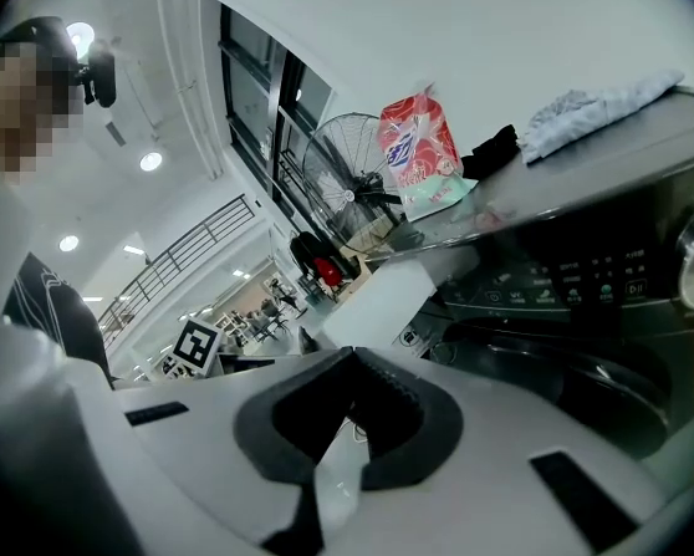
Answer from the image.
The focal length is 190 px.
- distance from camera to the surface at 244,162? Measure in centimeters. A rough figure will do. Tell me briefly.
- The surface at 244,162 lies at roughly 394 cm from the camera.
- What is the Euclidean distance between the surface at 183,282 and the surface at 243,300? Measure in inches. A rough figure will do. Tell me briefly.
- The distance separating the surface at 183,282 and the surface at 243,300 is roughly 69 in.
